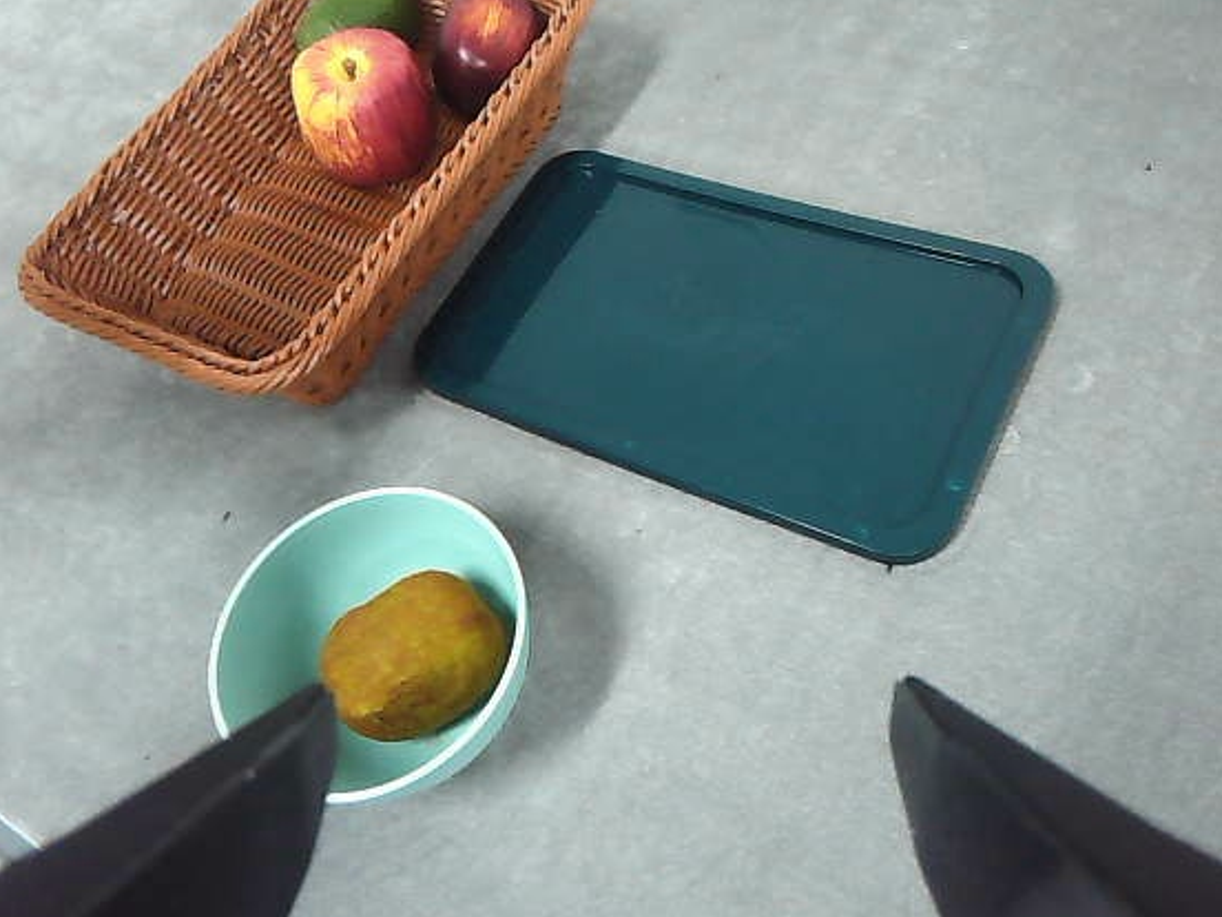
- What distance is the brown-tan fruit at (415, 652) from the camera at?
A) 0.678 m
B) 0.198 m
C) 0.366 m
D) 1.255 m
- C) 0.366 m
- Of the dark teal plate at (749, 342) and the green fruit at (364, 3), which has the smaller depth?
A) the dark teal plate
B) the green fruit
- A) the dark teal plate
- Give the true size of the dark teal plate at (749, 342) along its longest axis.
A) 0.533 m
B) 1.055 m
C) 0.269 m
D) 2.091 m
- C) 0.269 m
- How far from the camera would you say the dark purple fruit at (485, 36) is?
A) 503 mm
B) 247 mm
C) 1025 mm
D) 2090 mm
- A) 503 mm
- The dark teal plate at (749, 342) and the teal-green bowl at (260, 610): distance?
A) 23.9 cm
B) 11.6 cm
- A) 23.9 cm
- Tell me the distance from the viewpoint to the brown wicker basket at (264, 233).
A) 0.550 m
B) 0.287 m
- A) 0.550 m
